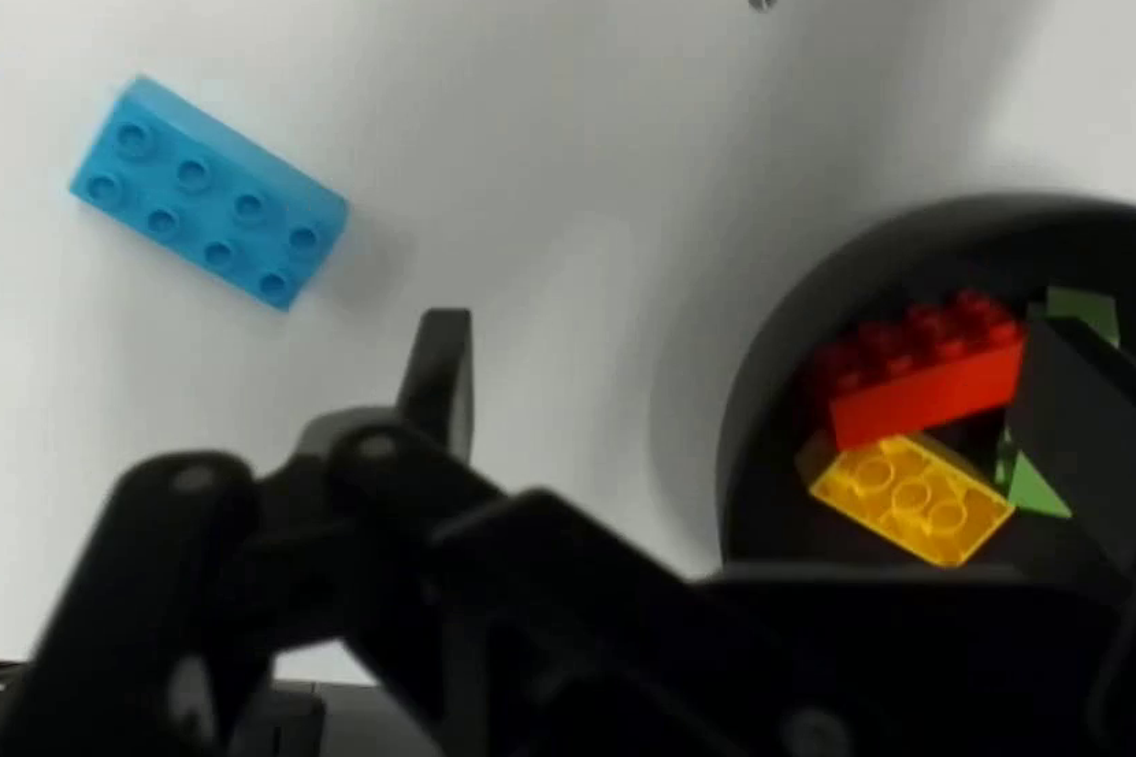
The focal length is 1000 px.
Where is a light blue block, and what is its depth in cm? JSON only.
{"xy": [211, 197], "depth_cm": 27.1}
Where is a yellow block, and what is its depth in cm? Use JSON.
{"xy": [914, 501], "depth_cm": 31.8}
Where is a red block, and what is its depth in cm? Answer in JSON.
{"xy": [923, 392], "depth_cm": 29.2}
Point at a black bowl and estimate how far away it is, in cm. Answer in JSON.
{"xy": [820, 284], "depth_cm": 29.9}
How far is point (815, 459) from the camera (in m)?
0.306
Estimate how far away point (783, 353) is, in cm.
28.0
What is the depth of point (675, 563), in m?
0.352
